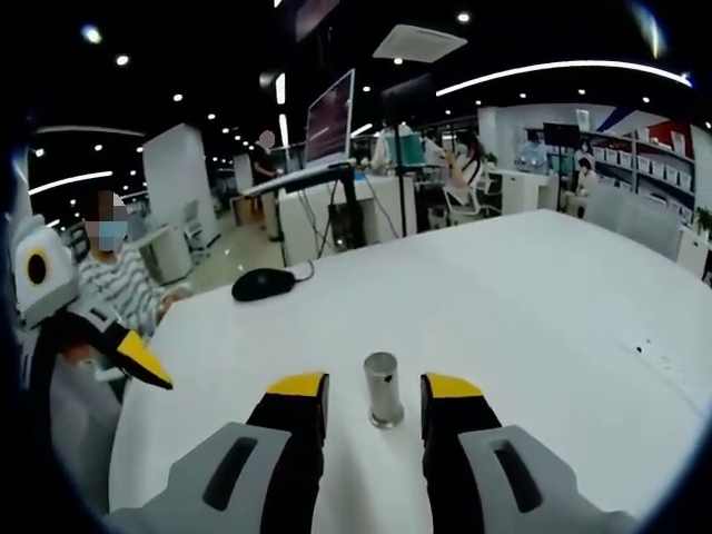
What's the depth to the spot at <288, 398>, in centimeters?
I'd estimate 8.2 cm.
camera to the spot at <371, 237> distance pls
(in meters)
Roughly 2.150 m.
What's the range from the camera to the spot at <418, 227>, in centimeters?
Approximately 221.7 cm.
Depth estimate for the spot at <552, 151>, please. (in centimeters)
276.6 cm or so.
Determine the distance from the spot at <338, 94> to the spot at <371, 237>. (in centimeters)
I'd say 168.6 cm.
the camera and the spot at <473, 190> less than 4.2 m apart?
yes
